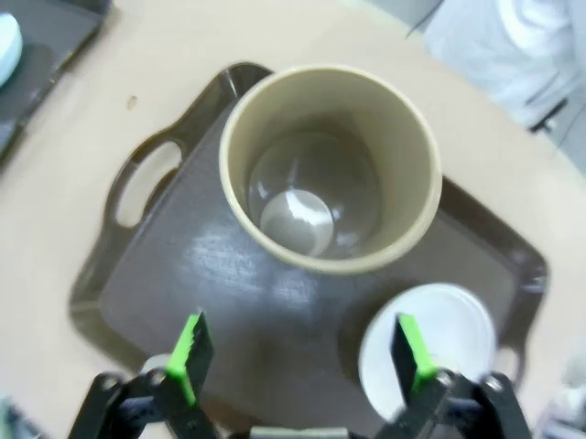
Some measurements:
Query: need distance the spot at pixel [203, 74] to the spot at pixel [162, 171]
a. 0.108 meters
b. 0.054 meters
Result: a.
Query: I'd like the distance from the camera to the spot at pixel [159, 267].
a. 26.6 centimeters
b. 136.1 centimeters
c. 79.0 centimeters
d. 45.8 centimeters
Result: a.
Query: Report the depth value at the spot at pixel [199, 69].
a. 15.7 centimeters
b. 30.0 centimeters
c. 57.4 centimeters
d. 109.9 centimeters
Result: b.
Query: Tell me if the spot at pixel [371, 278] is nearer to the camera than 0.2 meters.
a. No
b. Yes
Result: a.
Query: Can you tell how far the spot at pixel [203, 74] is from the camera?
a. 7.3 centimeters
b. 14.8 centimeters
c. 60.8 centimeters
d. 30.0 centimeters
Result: d.
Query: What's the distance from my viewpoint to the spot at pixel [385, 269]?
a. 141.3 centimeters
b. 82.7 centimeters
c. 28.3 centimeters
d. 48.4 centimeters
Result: c.
